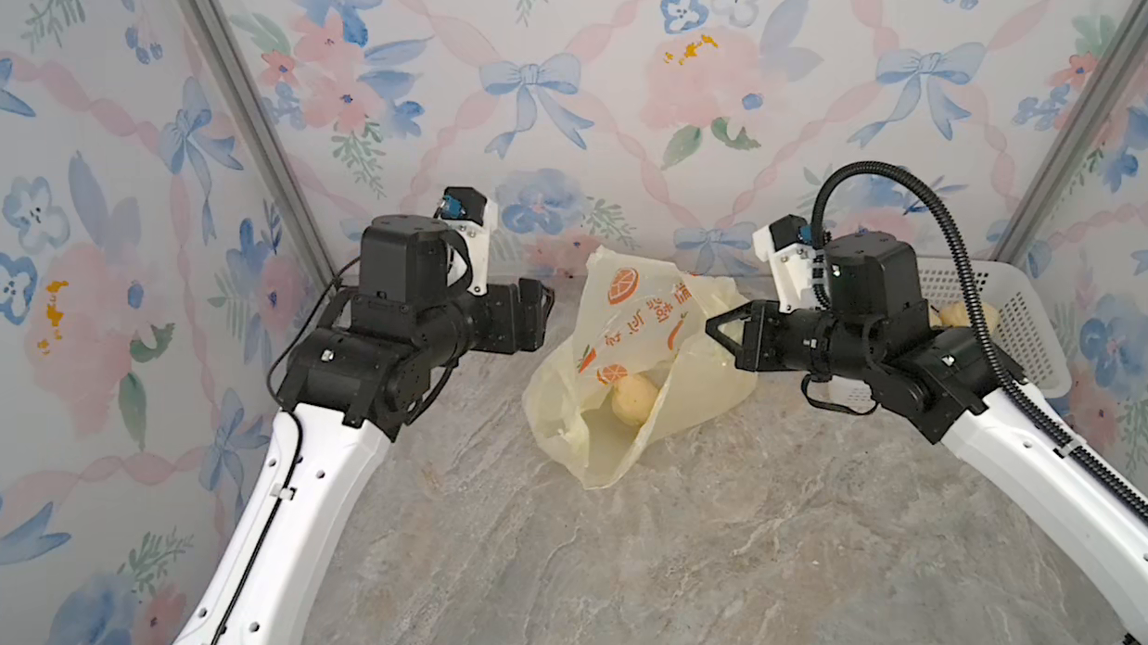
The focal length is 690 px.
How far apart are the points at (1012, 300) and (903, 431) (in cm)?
28.9
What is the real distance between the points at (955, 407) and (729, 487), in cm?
51.9
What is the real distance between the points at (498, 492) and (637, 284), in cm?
35.3
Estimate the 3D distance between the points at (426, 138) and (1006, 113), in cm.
86.8
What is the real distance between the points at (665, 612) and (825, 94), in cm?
75.3
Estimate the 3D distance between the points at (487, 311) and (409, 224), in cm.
11.7
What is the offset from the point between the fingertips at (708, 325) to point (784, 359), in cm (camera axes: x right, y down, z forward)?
5.9, 3.4, -8.8
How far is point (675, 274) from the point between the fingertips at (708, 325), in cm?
11.2
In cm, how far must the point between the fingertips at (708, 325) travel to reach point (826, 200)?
18.7
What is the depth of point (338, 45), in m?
0.942
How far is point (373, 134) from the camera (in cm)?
105.2
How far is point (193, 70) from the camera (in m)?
0.890
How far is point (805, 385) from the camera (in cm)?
64.8
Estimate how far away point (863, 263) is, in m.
0.541
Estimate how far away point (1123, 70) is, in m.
0.931
